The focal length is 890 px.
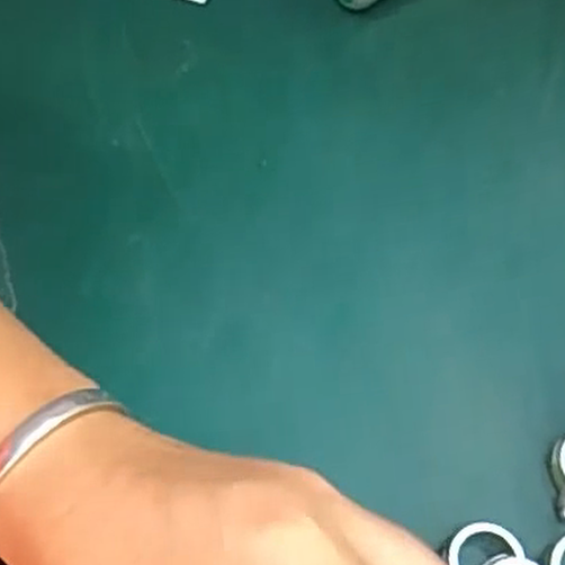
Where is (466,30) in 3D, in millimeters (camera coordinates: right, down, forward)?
(88, -121, 425)

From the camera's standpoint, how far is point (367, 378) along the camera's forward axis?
1.086 feet

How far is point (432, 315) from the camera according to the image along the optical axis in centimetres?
34.8

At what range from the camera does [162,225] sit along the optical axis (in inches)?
14.15

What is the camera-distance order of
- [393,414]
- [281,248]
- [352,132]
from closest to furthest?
[393,414] → [281,248] → [352,132]

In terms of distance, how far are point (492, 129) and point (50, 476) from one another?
0.258m

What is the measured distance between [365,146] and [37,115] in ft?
0.475

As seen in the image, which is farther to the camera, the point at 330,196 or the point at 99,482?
the point at 330,196

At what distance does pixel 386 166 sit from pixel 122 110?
11.8 cm

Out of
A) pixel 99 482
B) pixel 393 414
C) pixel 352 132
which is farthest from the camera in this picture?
pixel 352 132

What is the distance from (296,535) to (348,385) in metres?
0.125

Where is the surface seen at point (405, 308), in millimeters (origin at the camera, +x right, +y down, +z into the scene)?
(49, 10, 349)

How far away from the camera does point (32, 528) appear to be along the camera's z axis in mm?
219

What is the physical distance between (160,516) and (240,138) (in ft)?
0.681

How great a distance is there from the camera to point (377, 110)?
402 mm

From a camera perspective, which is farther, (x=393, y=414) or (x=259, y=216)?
(x=259, y=216)

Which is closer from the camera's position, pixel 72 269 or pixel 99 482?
pixel 99 482

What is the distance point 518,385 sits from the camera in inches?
13.06

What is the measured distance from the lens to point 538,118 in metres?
0.397

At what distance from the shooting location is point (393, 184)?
38.3 cm

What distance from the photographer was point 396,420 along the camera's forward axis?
12.63 inches

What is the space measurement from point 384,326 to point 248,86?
0.433 ft

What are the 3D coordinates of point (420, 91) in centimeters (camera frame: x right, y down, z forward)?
(6.3, -8.7, 40.6)
